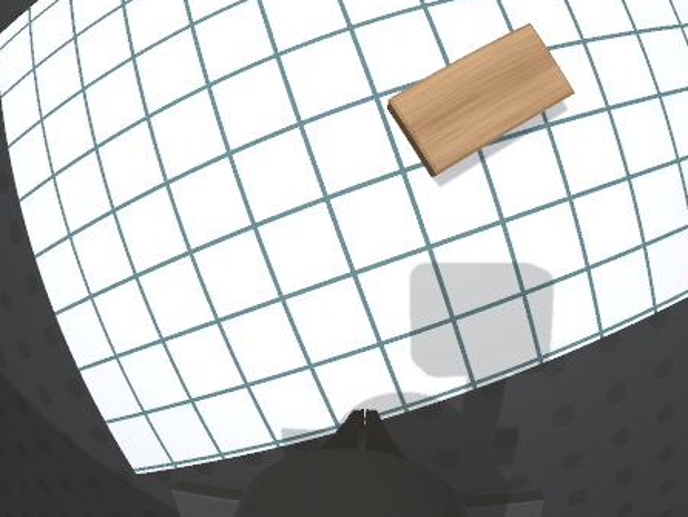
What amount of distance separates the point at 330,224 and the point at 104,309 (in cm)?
13.9

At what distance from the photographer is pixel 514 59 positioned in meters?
0.153

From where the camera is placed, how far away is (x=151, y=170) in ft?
0.648

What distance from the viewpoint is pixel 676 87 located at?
0.164 meters

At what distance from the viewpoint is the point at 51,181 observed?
20.5 cm

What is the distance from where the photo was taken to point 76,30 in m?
0.190

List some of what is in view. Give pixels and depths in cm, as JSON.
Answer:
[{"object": "block", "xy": [478, 99], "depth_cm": 15.7}]

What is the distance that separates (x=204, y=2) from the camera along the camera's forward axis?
182mm

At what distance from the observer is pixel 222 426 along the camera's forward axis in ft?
0.708

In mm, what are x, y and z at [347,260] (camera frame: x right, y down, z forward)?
(2, 1, 195)

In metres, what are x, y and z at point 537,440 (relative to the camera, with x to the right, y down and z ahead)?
(0.106, 0.102, 0.202)

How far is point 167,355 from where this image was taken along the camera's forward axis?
0.212 m

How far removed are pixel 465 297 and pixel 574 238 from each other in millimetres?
62
